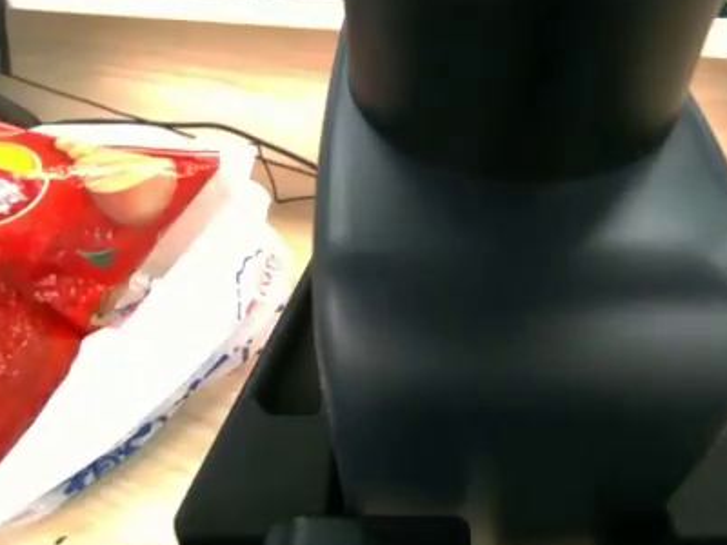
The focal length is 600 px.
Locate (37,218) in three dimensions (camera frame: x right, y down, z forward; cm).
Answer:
(-14.7, -2.5, 28.4)

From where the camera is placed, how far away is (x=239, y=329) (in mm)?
301

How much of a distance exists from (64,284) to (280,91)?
1.114ft

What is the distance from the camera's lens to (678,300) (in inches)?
1.97

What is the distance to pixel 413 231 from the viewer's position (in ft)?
0.177

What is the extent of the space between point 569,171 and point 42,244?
11.34 inches

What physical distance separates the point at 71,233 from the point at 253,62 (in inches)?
13.40

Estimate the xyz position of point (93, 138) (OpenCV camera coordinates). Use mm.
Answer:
(-151, -76, 349)

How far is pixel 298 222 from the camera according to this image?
1.710ft

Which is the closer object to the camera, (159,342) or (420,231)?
(420,231)

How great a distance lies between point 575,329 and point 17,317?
29.2 centimetres

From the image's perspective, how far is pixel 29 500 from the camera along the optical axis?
231 mm

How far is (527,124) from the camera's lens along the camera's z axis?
0.165ft

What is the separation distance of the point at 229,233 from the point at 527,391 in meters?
0.270

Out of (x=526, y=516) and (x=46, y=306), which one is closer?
(x=526, y=516)

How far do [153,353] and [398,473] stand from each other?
221 millimetres

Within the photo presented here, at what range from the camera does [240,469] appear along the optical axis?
7.7 cm

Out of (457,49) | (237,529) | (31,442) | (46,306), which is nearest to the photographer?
(457,49)

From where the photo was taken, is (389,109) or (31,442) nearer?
(389,109)

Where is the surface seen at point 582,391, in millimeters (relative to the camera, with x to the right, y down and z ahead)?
(19, 11, 51)

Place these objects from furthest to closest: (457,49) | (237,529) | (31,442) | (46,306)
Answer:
(46,306) → (31,442) → (237,529) → (457,49)

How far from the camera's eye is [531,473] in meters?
0.060

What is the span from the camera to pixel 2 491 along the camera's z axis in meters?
0.226
